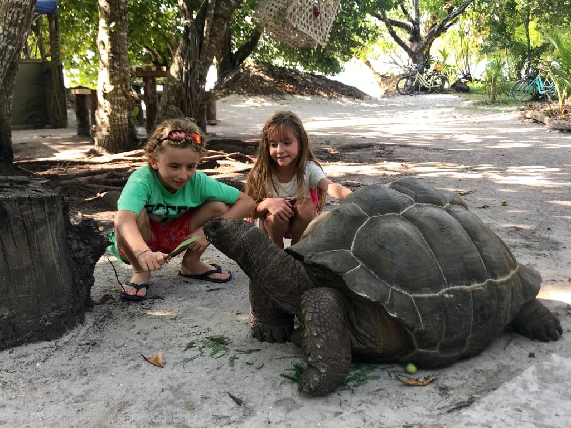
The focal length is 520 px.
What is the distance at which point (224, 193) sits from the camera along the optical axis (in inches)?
117

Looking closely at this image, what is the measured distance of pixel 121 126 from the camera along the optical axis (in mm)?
7133

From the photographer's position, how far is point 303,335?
2.02 metres

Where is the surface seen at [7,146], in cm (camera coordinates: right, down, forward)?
(-261, -64, 486)

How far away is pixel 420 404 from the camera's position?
1858 mm

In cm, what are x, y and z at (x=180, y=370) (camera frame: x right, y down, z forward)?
(-42, 64, 210)

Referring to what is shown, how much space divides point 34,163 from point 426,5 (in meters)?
20.8

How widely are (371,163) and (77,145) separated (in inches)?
185

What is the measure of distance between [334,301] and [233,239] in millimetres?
481

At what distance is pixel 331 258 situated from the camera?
205cm

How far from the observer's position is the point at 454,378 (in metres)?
2.04

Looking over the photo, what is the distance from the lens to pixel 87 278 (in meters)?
2.60

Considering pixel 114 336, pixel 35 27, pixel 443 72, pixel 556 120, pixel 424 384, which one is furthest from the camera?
pixel 443 72

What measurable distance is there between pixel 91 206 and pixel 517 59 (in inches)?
668

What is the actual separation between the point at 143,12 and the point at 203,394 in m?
8.54

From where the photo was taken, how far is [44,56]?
11672mm

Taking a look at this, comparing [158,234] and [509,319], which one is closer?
[509,319]

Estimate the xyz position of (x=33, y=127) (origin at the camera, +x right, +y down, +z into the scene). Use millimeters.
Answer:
(-5250, -1793, 10781)

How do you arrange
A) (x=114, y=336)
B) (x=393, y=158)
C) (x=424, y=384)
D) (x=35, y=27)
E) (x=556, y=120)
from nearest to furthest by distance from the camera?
(x=424, y=384)
(x=114, y=336)
(x=393, y=158)
(x=556, y=120)
(x=35, y=27)

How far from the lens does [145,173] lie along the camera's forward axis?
2.78 meters

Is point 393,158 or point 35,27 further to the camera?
point 35,27

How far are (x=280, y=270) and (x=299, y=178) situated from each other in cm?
113

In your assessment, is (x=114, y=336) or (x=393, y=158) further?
(x=393, y=158)
